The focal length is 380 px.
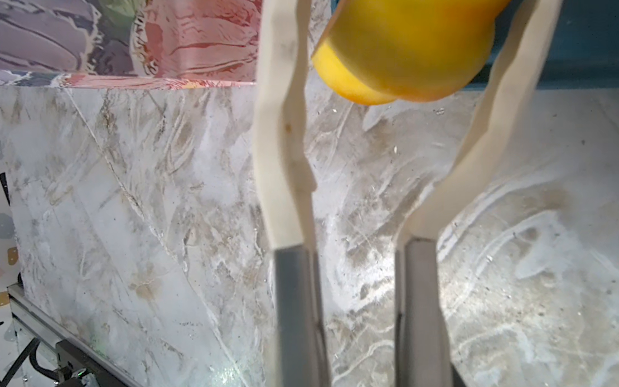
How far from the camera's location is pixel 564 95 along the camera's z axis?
0.123 m

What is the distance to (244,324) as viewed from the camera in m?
0.280

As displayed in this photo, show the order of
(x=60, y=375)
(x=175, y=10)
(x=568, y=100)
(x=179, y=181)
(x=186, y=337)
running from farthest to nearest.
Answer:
(x=60, y=375) > (x=186, y=337) > (x=179, y=181) > (x=175, y=10) > (x=568, y=100)

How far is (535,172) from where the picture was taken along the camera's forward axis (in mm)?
135

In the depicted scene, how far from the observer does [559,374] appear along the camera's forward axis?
0.142m

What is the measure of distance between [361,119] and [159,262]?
237 millimetres

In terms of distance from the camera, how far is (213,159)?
27.3 cm

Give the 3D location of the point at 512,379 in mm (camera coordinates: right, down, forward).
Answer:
(88, 75, 156)

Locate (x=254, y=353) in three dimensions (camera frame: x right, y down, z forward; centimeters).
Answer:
(-3.5, 10.4, 27.9)

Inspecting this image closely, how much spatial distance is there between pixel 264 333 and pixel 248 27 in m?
0.183

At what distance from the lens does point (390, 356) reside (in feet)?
0.651

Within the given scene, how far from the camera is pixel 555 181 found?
0.130m

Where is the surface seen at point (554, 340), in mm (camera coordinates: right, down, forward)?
(99, 56, 142)

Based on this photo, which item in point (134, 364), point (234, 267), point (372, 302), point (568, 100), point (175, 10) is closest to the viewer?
point (568, 100)

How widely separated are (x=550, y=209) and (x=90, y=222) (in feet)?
1.422

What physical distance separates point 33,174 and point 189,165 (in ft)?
1.123

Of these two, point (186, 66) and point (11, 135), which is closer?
point (186, 66)

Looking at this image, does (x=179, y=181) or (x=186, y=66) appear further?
(x=179, y=181)

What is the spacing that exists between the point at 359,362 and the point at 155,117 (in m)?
0.228

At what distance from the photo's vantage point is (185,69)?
0.587 ft

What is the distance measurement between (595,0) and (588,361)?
0.124 m

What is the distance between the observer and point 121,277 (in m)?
0.401
